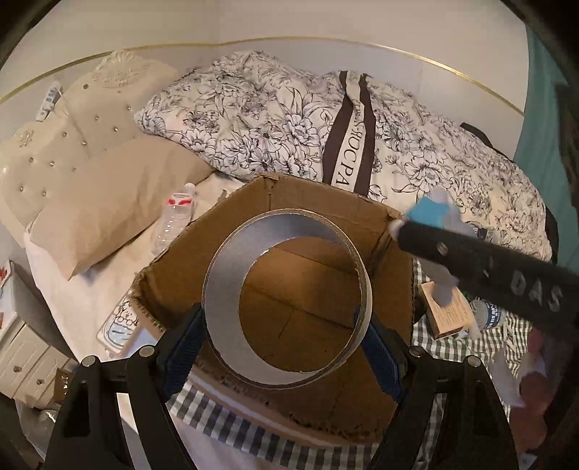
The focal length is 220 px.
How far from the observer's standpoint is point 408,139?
47.6 cm

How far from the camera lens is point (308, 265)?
381 mm

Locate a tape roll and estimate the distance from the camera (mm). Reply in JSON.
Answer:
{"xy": [224, 307], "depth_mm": 115}

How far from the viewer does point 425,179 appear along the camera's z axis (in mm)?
448

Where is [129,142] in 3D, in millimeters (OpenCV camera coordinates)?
(-457, -317, 498)

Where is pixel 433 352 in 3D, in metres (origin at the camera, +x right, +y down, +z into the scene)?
(0.239, 0.164, 0.262)

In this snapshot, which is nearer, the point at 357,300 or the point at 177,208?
the point at 357,300

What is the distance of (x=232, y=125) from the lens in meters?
0.56

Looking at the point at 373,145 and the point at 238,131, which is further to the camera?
the point at 238,131

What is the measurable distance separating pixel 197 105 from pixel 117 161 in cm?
29.4

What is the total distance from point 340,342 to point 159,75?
1362 millimetres

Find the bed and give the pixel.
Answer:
[91,307]

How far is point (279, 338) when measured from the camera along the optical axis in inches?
11.02

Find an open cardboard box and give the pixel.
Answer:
(394, 253)

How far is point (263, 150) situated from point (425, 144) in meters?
0.44

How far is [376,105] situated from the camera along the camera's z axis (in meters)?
0.53

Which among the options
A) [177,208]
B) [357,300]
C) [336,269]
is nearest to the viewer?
[357,300]

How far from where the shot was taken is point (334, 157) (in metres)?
0.49

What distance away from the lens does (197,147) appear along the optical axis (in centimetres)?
54.2
